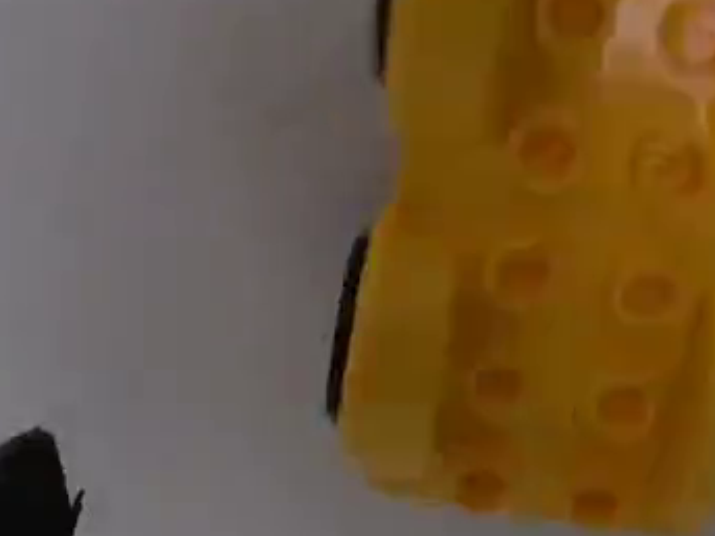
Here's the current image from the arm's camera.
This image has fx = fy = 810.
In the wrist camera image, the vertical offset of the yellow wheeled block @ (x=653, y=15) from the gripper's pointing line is two inches up.
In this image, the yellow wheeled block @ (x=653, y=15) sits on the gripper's right.
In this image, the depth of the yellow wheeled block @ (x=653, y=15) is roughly four inches.
